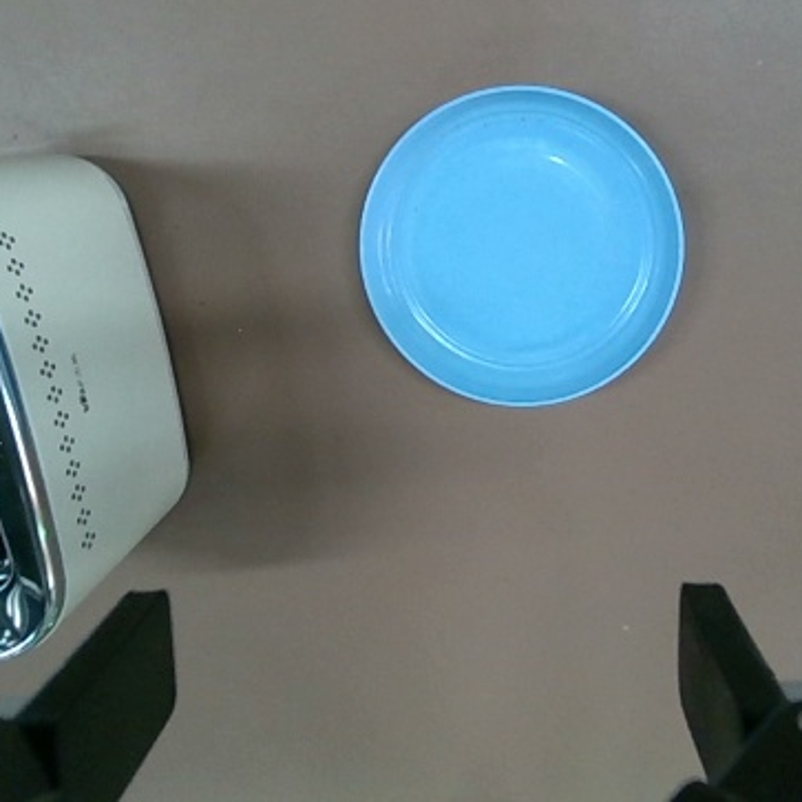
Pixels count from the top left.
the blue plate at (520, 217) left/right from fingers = 3.1 cm right.
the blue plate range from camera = 53.8 cm.
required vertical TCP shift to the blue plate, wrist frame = 6.9 cm up.
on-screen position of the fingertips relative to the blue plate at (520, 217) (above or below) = Below.
